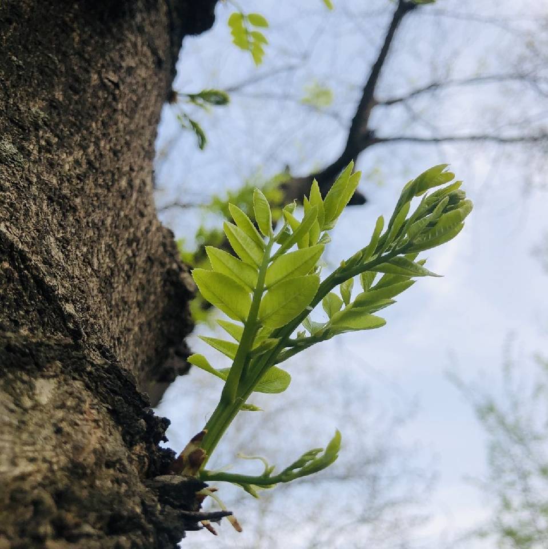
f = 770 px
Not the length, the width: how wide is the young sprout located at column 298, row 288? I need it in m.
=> 0.052 m.
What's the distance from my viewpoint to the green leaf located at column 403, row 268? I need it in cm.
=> 22.4 cm.
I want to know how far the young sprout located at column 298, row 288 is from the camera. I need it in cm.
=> 21.2 cm.
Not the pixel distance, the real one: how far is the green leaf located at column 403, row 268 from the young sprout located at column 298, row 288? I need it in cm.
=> 3.3 cm.
